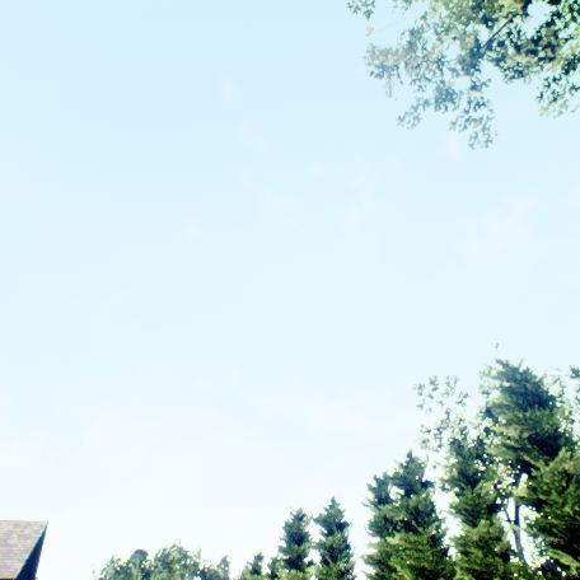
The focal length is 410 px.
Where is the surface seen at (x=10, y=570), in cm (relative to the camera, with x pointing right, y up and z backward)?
(-1851, -1875, -3066)

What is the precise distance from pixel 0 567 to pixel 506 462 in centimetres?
4365

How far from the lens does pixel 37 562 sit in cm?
3702

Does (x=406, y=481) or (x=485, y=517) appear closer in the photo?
(x=485, y=517)

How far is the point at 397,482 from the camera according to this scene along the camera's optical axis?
91.8ft

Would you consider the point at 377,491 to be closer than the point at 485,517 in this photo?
No

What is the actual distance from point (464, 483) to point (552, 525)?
19.3 feet

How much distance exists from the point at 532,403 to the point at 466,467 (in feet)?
18.6

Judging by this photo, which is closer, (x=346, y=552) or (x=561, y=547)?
(x=561, y=547)

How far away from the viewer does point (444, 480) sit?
23664mm

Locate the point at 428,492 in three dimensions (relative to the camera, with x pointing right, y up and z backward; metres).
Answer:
(9.11, -13.00, -26.50)

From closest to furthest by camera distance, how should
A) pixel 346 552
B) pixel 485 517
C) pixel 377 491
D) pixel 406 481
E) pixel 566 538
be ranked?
1. pixel 566 538
2. pixel 485 517
3. pixel 406 481
4. pixel 377 491
5. pixel 346 552

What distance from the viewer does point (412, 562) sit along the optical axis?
24.3m

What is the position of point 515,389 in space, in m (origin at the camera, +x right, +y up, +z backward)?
(11.87, -5.15, -20.58)

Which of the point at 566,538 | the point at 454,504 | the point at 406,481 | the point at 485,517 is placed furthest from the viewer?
the point at 406,481

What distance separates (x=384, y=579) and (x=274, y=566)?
2304cm

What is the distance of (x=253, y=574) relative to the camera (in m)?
53.5

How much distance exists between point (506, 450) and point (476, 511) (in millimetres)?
4574

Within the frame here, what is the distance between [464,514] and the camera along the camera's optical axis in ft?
73.9

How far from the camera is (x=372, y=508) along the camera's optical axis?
1211 inches

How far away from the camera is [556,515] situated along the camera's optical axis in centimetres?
1673

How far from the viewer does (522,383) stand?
20.5 m

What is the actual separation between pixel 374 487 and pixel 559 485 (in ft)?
53.3
